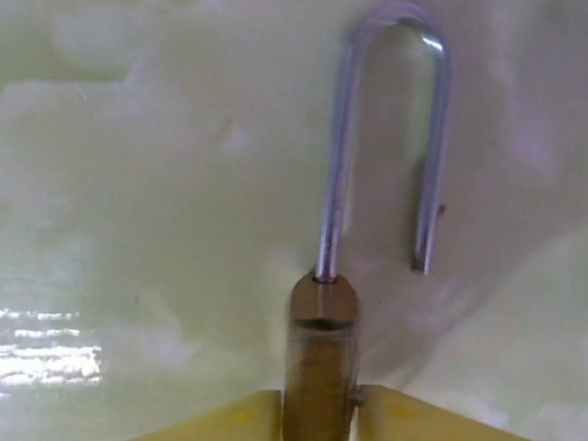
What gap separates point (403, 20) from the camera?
93 mm

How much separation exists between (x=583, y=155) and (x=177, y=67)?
0.09 metres

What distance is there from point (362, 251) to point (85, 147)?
57mm

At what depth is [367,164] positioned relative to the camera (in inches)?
3.89

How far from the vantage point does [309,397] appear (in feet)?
0.29

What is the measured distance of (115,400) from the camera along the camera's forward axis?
0.331 ft

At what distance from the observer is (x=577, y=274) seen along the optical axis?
11.5cm

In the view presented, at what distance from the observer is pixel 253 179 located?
9.5 centimetres

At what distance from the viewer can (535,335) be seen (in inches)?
4.60

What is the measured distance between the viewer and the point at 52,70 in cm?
8.5

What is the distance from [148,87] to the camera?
8.8cm

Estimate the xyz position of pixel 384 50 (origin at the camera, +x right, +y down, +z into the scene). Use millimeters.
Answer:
(18, -33, 94)

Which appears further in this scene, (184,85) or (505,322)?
(505,322)

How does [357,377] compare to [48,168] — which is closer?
[48,168]

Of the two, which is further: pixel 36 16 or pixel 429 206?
pixel 429 206

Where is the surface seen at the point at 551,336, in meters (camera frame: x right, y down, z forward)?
(0.064, 0.029, 0.118)

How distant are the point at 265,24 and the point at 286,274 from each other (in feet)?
0.16

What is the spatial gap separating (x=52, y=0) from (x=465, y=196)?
0.285ft

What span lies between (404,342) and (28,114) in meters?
0.09

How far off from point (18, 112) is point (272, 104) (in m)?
0.04

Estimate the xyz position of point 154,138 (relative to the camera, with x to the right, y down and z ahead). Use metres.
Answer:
(-0.025, -0.015, 0.090)
